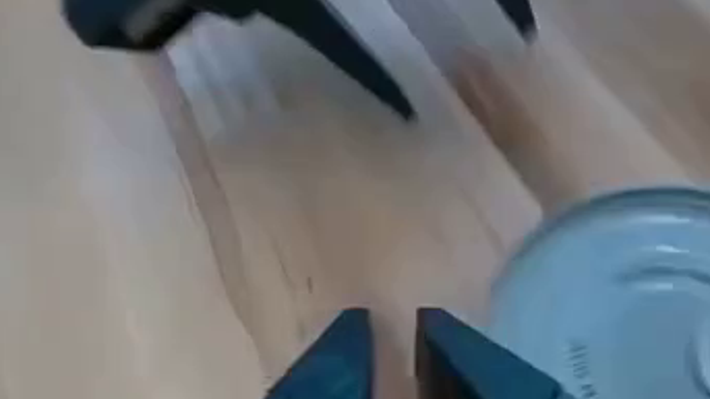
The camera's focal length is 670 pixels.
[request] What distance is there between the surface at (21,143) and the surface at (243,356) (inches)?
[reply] About 5.4 in.
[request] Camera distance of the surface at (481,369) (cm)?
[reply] About 8.1 cm.
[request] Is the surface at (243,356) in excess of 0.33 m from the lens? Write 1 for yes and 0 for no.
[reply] 0
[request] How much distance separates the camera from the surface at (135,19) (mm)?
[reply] About 215 mm.
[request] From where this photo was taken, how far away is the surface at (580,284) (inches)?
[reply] About 6.3 in.
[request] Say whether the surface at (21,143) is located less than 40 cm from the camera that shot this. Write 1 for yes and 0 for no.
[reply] 1
